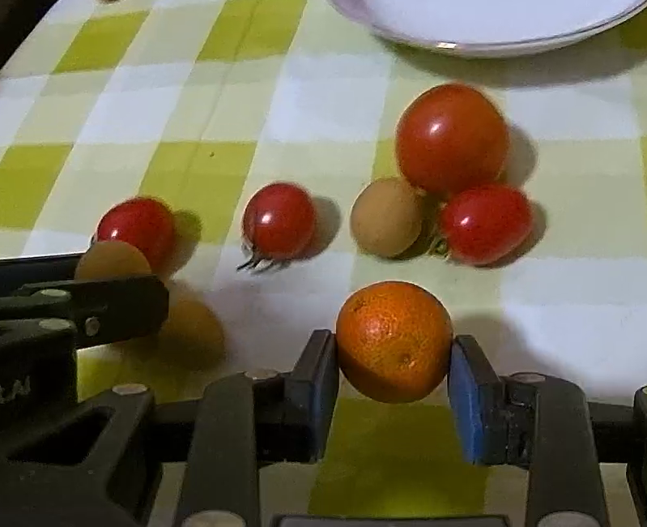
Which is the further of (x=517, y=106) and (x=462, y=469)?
(x=517, y=106)

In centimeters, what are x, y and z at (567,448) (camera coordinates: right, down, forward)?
(3.2, 2.6, 7.5)

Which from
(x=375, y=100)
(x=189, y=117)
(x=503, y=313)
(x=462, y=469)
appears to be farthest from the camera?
(x=189, y=117)

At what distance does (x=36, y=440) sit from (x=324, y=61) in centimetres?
25.5

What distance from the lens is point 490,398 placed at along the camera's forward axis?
103mm

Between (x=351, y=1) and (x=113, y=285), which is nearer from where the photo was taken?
(x=113, y=285)

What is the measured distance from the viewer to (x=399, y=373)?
0.138 meters

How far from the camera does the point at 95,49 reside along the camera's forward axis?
355 mm

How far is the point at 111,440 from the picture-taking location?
7.8cm

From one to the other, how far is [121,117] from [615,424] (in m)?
0.294

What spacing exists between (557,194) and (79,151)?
0.242 metres

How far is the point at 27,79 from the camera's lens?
14.18 inches

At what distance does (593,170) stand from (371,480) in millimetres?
146

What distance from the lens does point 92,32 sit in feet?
1.206

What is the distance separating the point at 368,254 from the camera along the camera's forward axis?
0.233 meters

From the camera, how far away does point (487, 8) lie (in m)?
0.275

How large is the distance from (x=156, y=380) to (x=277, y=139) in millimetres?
122

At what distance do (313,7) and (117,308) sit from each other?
22.7cm

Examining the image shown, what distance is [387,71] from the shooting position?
280mm

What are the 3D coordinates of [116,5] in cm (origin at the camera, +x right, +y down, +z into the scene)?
(-15.0, -17.6, 37.9)

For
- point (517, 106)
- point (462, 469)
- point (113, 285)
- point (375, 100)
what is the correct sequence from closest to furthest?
point (113, 285) → point (462, 469) → point (517, 106) → point (375, 100)

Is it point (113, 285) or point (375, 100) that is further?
point (375, 100)

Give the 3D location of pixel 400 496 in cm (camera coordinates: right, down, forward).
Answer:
(2.3, 7.5, 18.4)
